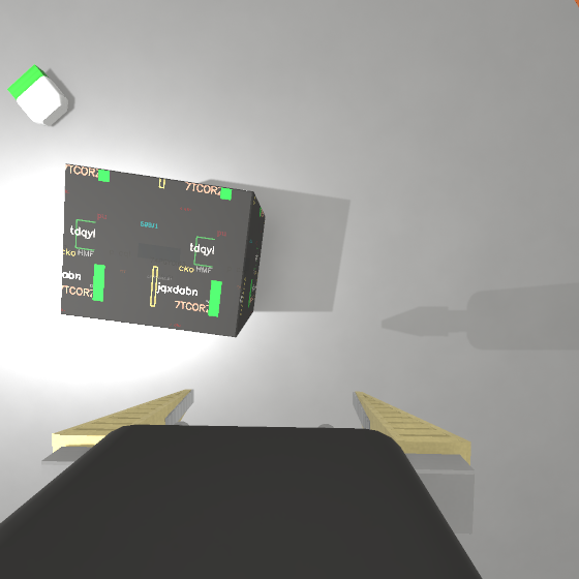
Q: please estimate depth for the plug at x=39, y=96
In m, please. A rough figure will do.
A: Somewhere near 0.20 metres.
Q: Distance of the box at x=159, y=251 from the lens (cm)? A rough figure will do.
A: It's 15 centimetres away.
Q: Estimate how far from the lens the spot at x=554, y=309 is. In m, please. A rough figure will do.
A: Its depth is about 0.24 metres.
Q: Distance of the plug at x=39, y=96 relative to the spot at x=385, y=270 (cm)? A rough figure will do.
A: Looks like 34 centimetres.
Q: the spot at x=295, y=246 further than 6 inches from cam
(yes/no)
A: yes
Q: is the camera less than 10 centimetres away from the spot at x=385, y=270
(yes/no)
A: no
